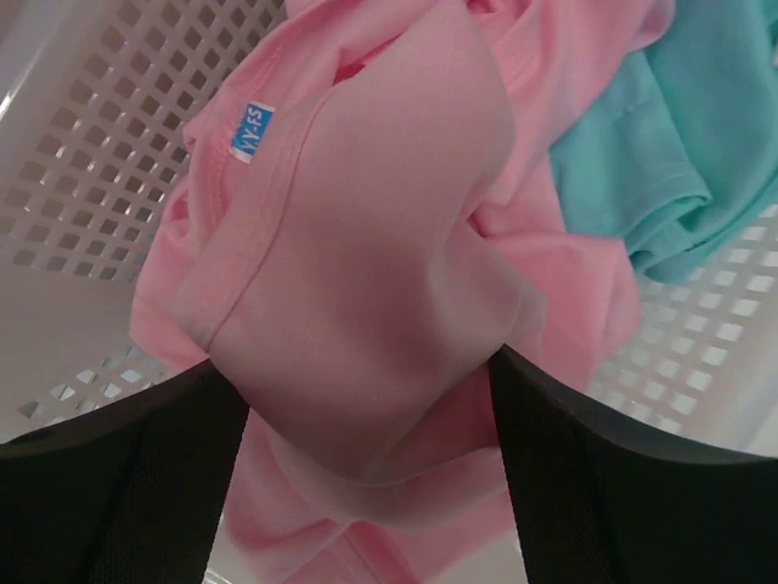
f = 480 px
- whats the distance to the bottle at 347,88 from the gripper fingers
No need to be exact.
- Bottle not visible.
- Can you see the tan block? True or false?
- False.
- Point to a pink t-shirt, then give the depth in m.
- 365,242, 0.11 m
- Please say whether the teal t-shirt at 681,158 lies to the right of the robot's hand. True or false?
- True.
